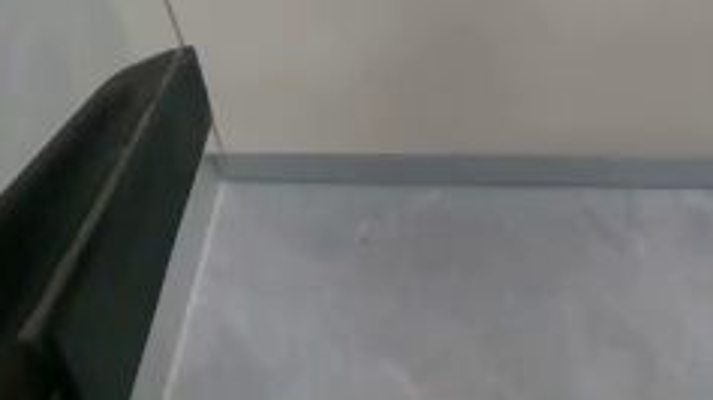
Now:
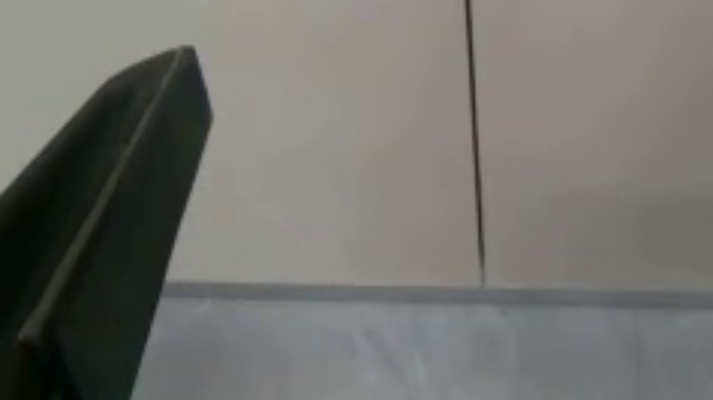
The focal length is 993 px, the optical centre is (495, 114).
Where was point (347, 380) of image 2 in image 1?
[576, 252]
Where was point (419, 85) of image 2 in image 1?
out of view
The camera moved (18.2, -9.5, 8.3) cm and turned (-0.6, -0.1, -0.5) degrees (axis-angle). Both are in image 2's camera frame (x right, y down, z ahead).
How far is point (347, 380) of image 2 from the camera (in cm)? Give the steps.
Same point in image 1: (576, 252)
Lens distortion: small
Corrected for the turn = (576, 252) rotated by (0.6, 0.1, 0.5) degrees = (576, 242)
Disparity in x = 576 − 347 = 229 px
Pixels from centre = 576 − 495 = 81 px
Depth = (focal length × move right − pixels from centre × move ahead) ÷ disparity = (993 × 18.2 − 81 × 8.3) ÷ 229 = (18072.6 − 672.3) ÷ 229 = 17400.3 ÷ 229 = 76.0 cm
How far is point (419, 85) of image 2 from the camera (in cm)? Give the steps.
Same point in image 1: out of view, so can't triangulate
Depth ≈ 50.9 cm
